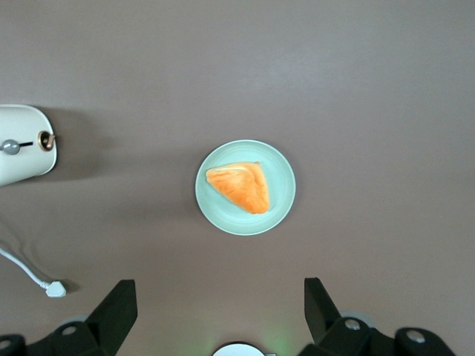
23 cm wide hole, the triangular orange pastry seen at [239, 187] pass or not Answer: Yes
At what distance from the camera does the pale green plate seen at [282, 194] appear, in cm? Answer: 58.9 cm
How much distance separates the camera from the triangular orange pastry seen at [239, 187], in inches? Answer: 21.6 in
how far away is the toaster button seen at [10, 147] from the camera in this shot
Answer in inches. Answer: 16.9 in
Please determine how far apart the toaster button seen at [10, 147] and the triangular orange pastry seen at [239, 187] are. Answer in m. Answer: 0.372 m
